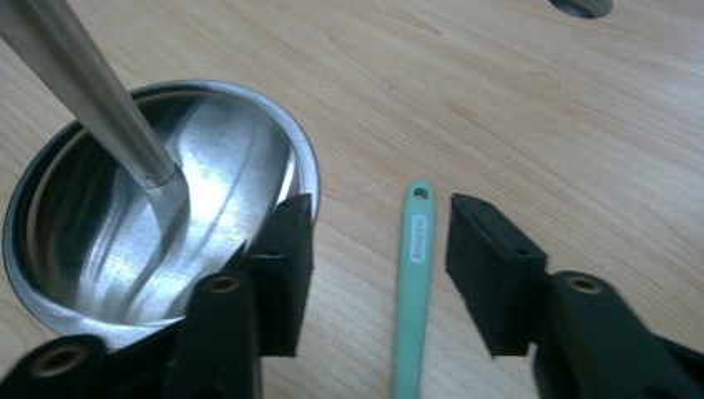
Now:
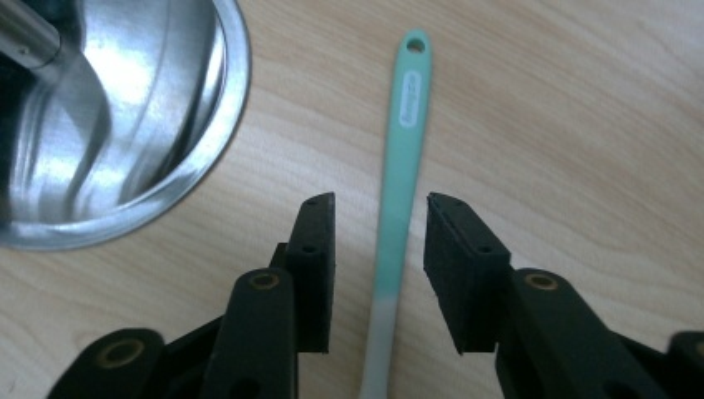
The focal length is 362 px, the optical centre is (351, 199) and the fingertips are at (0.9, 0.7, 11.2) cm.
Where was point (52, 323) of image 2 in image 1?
out of view
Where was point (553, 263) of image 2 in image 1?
out of view
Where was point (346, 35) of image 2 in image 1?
[401, 188]
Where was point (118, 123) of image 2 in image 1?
[191, 232]
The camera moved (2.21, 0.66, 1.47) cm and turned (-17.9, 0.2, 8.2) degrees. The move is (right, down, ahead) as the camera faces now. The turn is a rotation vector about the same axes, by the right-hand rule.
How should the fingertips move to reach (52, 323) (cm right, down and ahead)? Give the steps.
In image 1: out of view, so can't triangulate
Depth by eye: about 13.4 cm
Right of the camera = (x - centre x) * depth / focal length = (52 - 351) * 13.4 / 362 = -11.1 cm
Down from the camera = (y - centre y) * depth / focal length = (323 - 199) * 13.4 / 362 = 4.6 cm
From the fingertips = (right, down, depth) - fingertips = (-11.1, 4.6, 13.4) - (0.9, 0.7, 11.2) = (-12.0, 3.9, 2.2) cm
Between the fingers? no
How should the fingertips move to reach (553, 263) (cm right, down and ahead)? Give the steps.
In image 1: out of view, so can't triangulate
Depth by eye: about 13.8 cm
Right of the camera = (x - centre x) * depth / focal length = (553 - 351) * 13.8 / 362 = 7.7 cm
Down from the camera = (y - centre y) * depth / focal length = (263 - 199) * 13.8 / 362 = 2.4 cm
From the fingertips = (right, down, depth) - fingertips = (7.7, 2.4, 13.8) - (0.9, 0.7, 11.2) = (6.8, 1.7, 2.6) cm
Between the fingers? no
